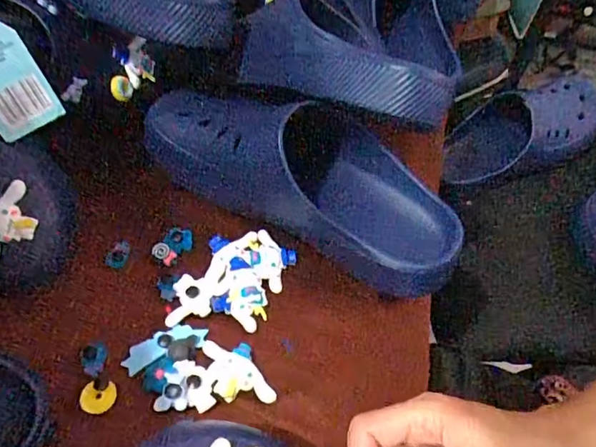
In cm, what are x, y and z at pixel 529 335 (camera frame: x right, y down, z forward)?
(29.7, 14.3, 66.1)

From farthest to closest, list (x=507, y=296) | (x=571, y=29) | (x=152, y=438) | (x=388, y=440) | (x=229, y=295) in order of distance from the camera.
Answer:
(x=571, y=29) > (x=507, y=296) > (x=229, y=295) > (x=152, y=438) > (x=388, y=440)

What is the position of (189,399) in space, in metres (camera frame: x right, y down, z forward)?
(-0.076, 0.123, 0.361)

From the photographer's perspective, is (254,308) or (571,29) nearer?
(254,308)

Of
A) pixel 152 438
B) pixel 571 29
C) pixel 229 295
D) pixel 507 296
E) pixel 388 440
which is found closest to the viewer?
pixel 388 440

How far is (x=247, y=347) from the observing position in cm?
38.5

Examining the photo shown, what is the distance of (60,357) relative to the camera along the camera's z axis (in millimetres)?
367

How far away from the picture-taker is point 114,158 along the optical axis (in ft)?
1.599

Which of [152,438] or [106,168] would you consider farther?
[106,168]

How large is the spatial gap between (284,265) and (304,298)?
3.3cm

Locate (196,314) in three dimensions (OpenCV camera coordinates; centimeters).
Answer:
(-8.0, 7.2, 40.8)

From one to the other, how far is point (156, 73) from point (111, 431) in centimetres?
34.9

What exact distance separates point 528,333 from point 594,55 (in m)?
1.411

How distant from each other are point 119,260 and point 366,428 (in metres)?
0.258

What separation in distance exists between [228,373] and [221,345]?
25 mm

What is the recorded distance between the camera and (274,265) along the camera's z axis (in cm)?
43.6

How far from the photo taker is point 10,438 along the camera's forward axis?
32.7cm

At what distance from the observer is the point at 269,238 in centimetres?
44.9

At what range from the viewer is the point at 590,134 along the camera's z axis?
0.768 m

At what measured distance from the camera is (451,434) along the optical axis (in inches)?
10.93

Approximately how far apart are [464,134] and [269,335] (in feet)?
1.745

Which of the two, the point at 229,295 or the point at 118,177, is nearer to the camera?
the point at 229,295

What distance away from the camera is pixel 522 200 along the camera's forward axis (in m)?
0.713
